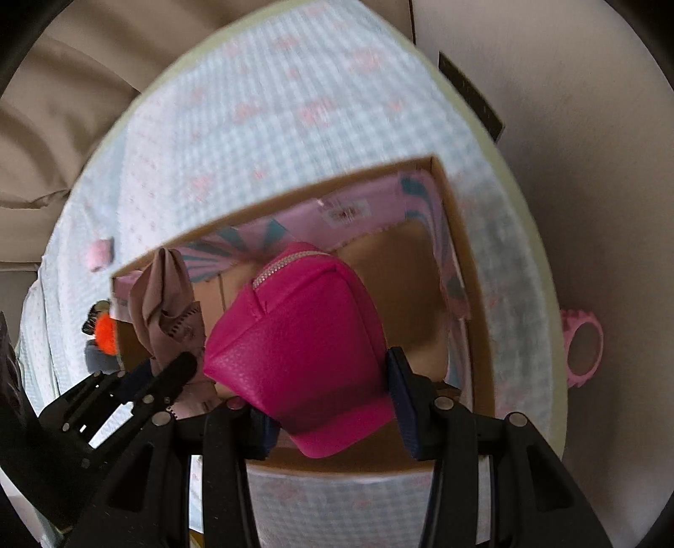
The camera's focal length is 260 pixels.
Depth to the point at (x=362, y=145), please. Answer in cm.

The point at (x=362, y=145) sits about 22.3 centimeters away.

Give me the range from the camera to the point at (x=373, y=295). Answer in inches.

The camera is 8.4 inches from the point at (x=373, y=295).

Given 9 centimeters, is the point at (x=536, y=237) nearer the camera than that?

No

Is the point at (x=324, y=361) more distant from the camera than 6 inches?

No

